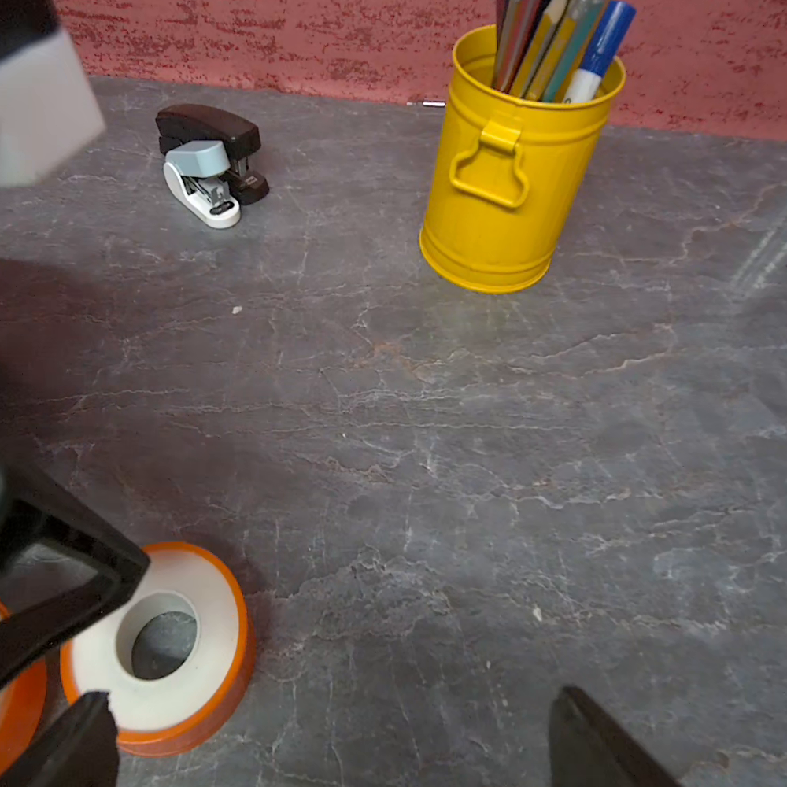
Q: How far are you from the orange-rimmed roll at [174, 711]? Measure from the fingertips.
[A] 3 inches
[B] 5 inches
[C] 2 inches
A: B
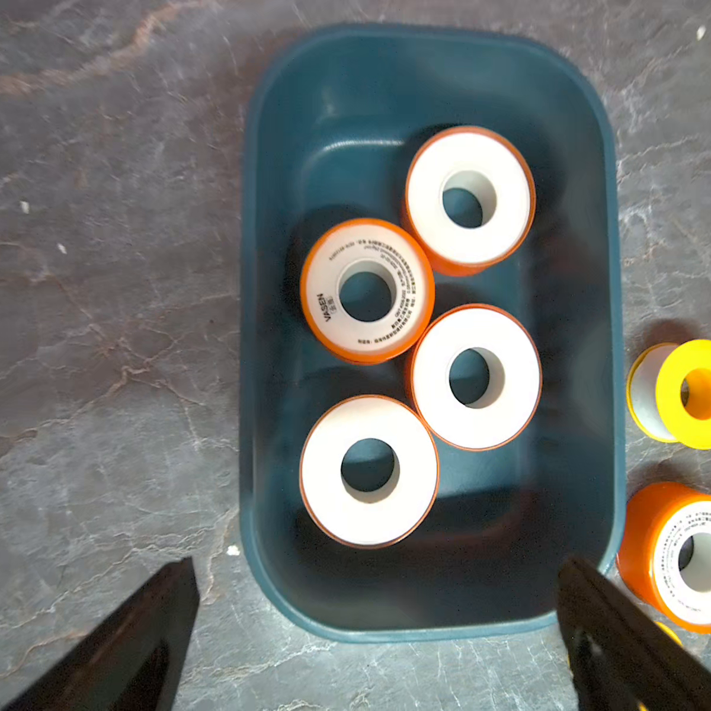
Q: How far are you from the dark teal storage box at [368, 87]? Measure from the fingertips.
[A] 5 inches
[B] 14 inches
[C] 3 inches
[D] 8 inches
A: D
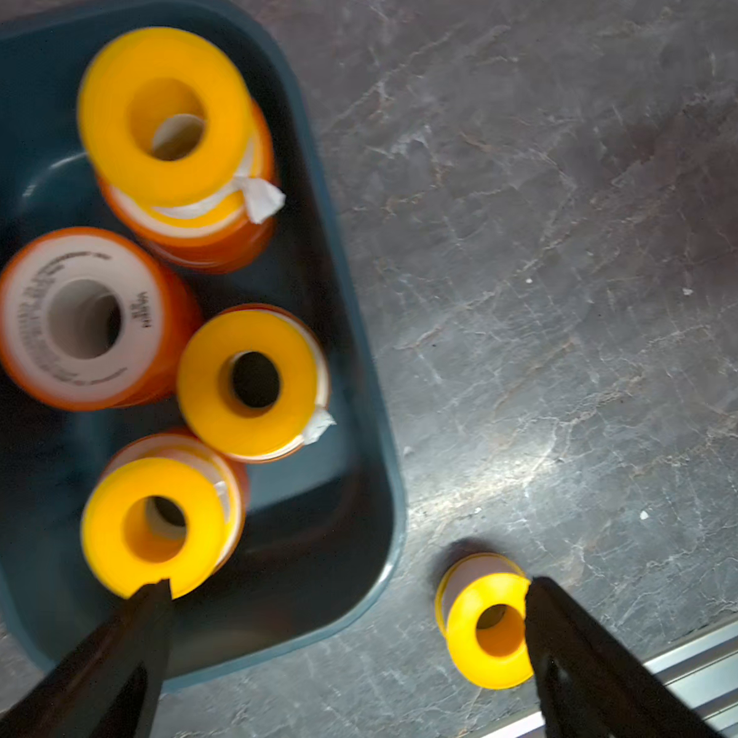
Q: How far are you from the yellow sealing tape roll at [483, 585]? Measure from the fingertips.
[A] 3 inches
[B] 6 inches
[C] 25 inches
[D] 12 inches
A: B
